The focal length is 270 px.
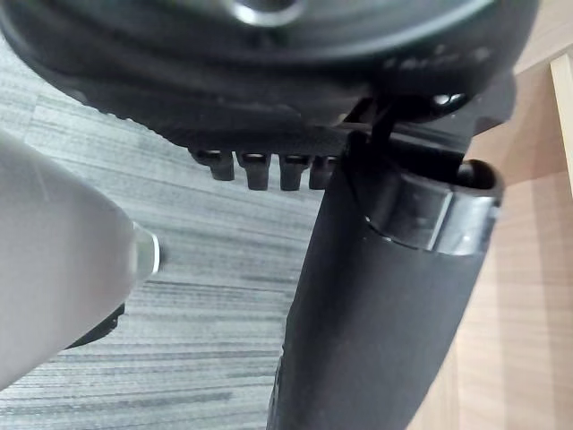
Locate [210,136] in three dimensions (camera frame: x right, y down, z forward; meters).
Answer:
(-0.022, -0.024, 0.069)

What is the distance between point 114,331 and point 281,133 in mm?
525

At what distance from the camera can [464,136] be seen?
5.0 cm

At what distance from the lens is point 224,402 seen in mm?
504

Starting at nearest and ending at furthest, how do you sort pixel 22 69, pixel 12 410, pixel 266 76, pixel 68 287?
pixel 266 76, pixel 68 287, pixel 12 410, pixel 22 69

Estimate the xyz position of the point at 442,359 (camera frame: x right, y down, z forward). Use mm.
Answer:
(27, 24, 49)

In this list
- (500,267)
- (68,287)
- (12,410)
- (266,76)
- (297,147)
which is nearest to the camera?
(266,76)

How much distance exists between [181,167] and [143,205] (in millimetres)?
103

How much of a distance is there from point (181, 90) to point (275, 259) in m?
0.56

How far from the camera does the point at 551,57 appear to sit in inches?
12.46

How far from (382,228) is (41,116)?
2.055 feet

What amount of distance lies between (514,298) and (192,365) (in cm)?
69.3

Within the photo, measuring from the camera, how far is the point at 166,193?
514 millimetres

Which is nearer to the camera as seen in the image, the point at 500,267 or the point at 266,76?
the point at 266,76

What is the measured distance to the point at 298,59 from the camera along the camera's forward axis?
38 mm

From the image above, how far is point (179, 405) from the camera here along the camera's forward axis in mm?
471

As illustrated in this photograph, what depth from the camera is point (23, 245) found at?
3.21 inches

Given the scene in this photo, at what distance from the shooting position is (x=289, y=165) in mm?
114

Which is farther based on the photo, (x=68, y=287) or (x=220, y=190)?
(x=220, y=190)

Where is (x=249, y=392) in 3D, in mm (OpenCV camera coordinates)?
(-93, 322, 526)

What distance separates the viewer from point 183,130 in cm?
6.2

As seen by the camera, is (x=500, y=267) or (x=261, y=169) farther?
(x=500, y=267)

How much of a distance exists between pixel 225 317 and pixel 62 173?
0.47 m
